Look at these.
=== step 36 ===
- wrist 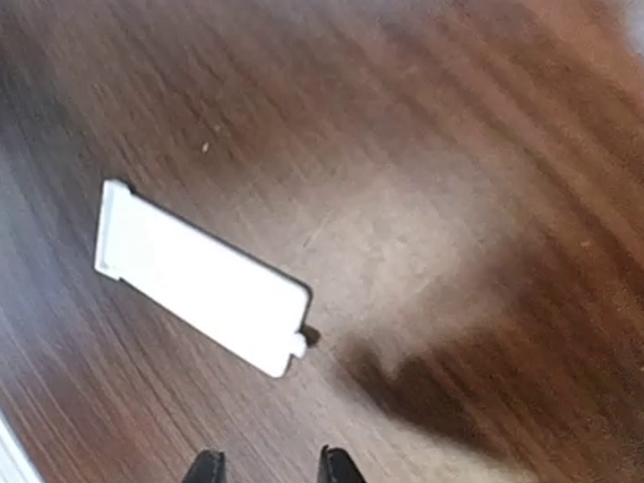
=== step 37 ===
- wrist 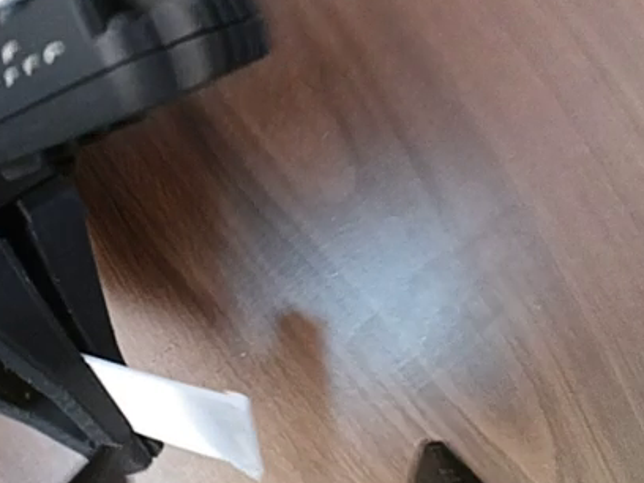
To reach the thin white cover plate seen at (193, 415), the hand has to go left.
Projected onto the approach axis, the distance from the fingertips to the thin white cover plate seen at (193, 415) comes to 2 centimeters.
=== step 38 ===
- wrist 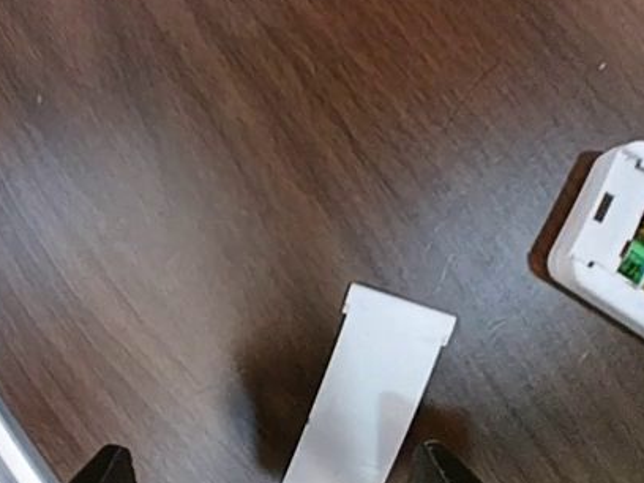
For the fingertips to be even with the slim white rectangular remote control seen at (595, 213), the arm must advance 3 centimeters.
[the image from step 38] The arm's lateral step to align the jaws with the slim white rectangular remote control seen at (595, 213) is 7 centimeters right.
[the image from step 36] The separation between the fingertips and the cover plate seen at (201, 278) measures 5 centimeters.
